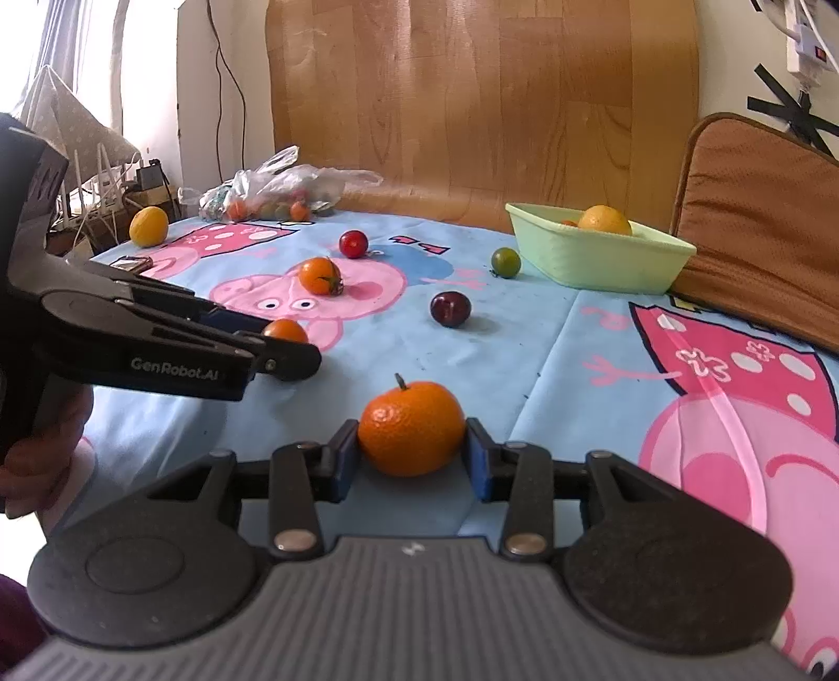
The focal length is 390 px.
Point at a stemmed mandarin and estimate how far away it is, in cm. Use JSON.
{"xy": [412, 427], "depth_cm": 12.0}
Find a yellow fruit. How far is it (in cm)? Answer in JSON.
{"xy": [149, 226], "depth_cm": 46.2}
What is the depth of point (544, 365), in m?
0.21
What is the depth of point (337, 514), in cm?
13.3
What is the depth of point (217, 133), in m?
0.73
